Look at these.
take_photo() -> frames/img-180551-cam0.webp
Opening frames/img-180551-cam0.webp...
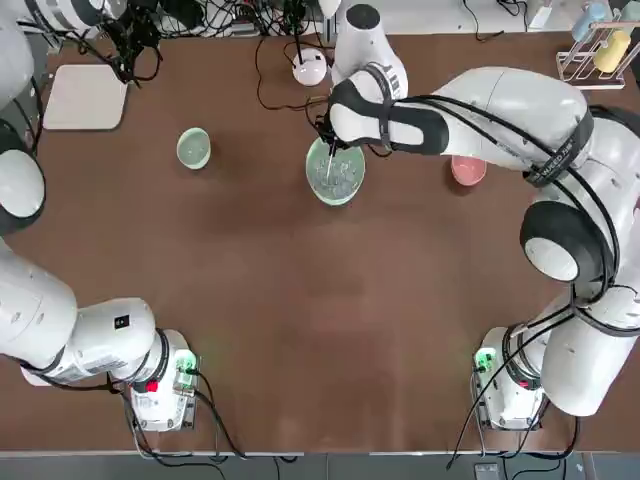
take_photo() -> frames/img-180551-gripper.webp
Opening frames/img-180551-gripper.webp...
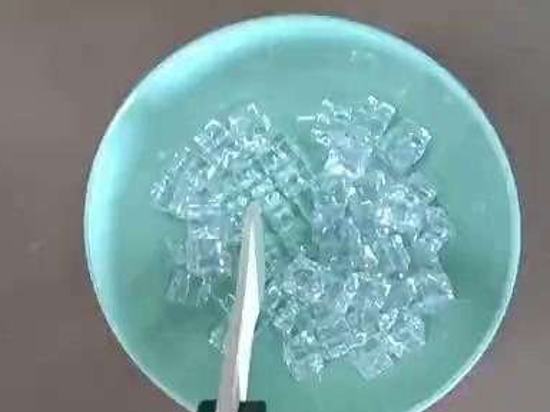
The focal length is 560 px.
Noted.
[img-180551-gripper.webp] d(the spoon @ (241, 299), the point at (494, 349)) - 0.230 metres
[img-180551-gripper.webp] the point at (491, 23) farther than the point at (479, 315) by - 0.065 metres
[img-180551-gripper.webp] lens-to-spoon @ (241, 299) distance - 0.182 metres
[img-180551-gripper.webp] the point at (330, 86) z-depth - 0.286 metres
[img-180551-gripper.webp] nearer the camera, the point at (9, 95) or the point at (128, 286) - the point at (128, 286)
